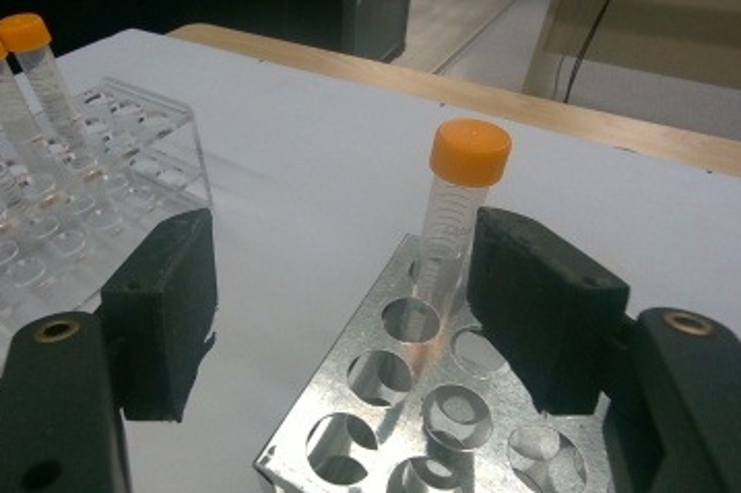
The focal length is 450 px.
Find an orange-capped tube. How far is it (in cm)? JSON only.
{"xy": [471, 143], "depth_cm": 12.3}
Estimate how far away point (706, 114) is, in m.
1.749
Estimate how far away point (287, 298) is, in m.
0.247
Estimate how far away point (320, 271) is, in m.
0.261
